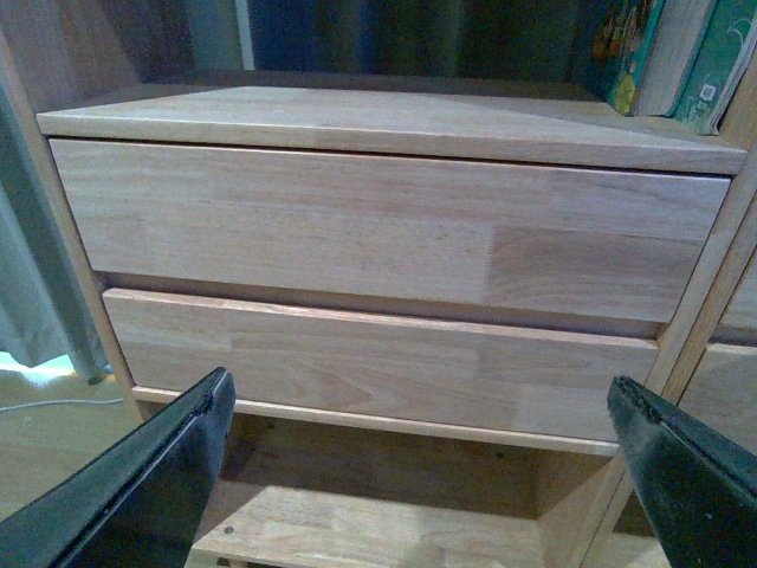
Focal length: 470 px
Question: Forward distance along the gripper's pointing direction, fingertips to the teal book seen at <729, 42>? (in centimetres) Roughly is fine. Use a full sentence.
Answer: The axial distance from the jaws to the teal book seen at <729, 42> is 32 centimeters.

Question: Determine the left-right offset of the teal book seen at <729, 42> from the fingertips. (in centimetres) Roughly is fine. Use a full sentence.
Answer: The TCP must translate sideways to align with the teal book seen at <729, 42>, by 25 centimeters to the right.

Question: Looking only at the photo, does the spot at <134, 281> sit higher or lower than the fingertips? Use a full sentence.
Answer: The spot at <134, 281> is higher in the photo.

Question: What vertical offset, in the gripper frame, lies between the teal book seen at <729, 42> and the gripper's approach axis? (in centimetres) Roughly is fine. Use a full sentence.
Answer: The up/down move of the end effector in its own frame that lines it up with the teal book seen at <729, 42> is 6 centimeters up.

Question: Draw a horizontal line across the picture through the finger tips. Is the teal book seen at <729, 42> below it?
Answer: No.

